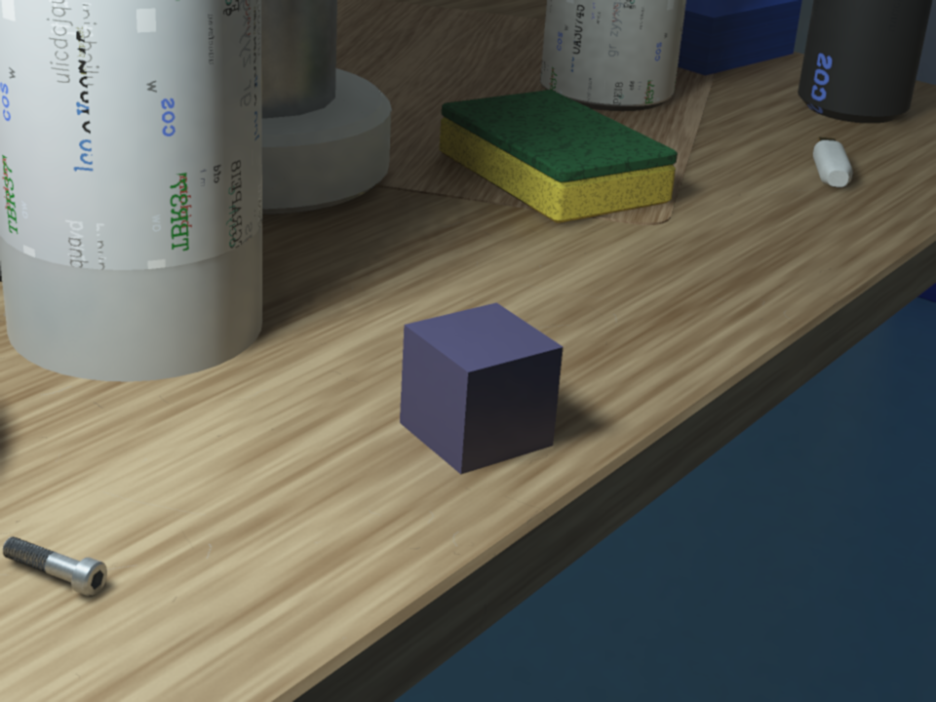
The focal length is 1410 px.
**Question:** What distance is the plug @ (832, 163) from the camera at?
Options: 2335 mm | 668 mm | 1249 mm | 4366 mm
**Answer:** 668 mm

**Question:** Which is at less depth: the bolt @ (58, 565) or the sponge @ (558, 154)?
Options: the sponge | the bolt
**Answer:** the bolt

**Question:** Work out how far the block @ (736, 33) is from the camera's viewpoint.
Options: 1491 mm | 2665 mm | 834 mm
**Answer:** 834 mm

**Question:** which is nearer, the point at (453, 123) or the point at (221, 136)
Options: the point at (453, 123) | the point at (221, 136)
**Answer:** the point at (221, 136)

